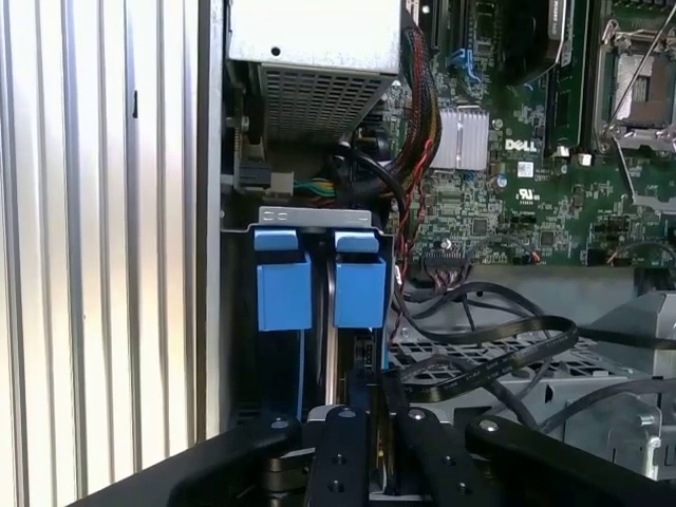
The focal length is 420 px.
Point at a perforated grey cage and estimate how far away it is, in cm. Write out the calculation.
Location: (324, 57)
Endpoints: (256, 71), (397, 71)
Apparent span = 397 - 256 = 141 px
Actual span ≈ 5.2 cm
Distance = focal length * actual span / apparent span = 420 * 5.2 / 141 = 15.5 cm
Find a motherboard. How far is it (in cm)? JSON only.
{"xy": [547, 185], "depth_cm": 32.6}
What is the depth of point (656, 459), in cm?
19.3
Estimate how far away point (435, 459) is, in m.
0.084
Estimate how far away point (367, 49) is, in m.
0.152
